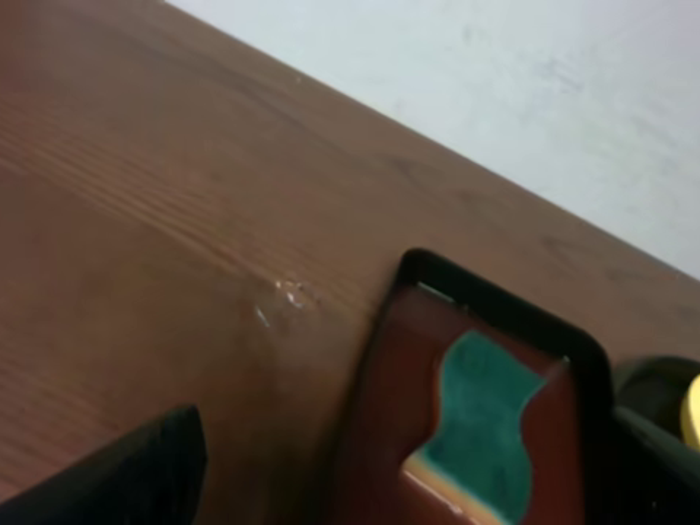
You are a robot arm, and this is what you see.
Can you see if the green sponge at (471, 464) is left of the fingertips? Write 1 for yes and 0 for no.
0
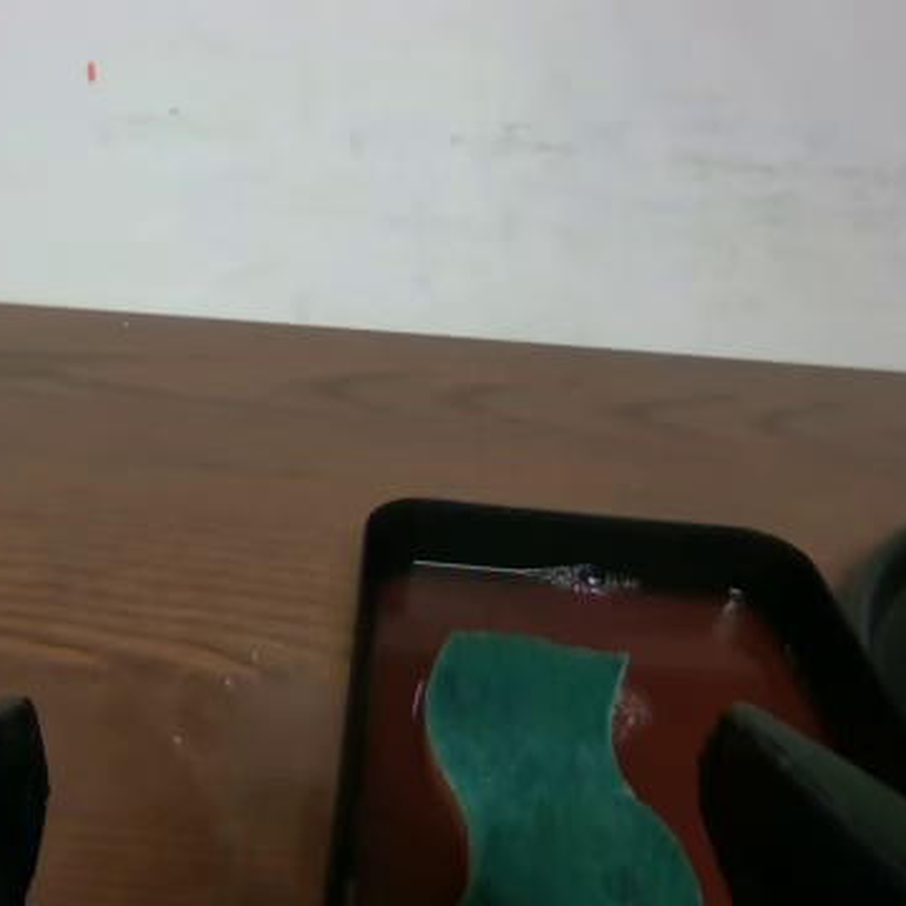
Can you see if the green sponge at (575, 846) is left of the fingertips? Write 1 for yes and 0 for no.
0
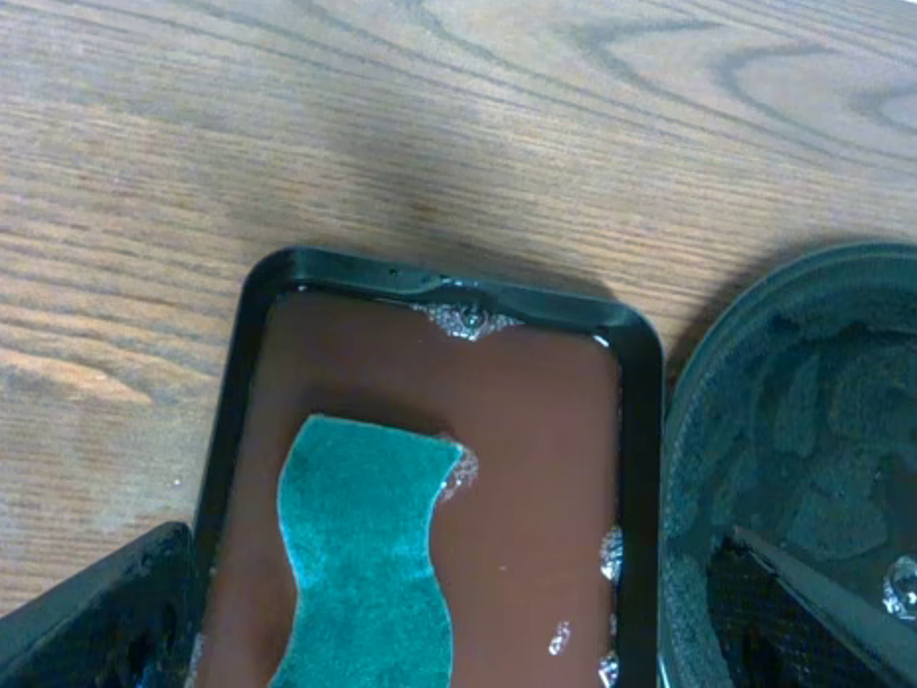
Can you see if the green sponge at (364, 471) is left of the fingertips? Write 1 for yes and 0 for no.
1
